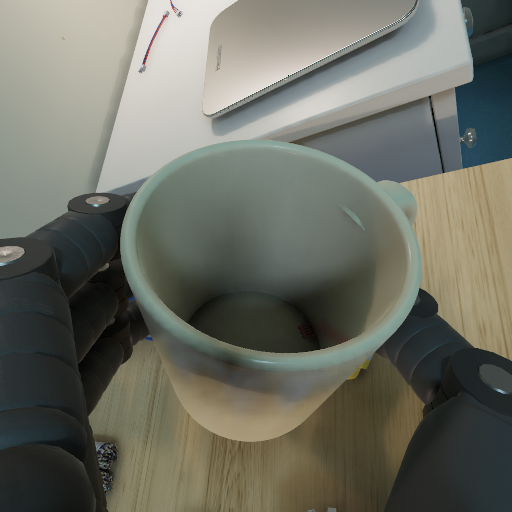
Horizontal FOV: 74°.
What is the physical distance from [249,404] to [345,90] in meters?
0.286

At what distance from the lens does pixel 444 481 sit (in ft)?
0.202

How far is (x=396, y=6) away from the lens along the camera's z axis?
0.273 metres

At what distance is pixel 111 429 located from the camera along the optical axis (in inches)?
14.81

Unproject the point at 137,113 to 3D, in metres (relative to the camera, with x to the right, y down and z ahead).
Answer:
(-0.170, -0.205, 0.489)

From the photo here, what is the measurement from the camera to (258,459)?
0.278 meters

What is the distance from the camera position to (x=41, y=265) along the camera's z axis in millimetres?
70

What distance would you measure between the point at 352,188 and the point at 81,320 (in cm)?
9.1

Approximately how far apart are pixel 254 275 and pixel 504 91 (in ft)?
4.053

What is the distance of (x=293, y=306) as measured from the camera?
0.587ft

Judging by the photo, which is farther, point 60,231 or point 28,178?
point 28,178

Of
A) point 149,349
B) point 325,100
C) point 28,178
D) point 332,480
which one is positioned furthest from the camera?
point 28,178

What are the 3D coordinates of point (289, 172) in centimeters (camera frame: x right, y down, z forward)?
(1.2, -3.0, 12.2)

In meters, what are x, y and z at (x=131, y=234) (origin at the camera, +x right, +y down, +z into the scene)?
(-0.031, -0.005, 0.086)

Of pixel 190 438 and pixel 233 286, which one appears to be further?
pixel 190 438

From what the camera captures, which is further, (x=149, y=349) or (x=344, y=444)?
(x=149, y=349)

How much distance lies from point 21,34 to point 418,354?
57.4 centimetres

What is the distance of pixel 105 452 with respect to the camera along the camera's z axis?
13.61 inches

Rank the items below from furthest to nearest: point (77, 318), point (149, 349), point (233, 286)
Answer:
point (149, 349) → point (233, 286) → point (77, 318)

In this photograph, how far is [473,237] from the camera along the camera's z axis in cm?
24.9

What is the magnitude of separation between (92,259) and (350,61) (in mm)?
306

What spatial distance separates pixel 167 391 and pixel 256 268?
0.246m

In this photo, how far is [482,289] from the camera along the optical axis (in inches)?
9.27
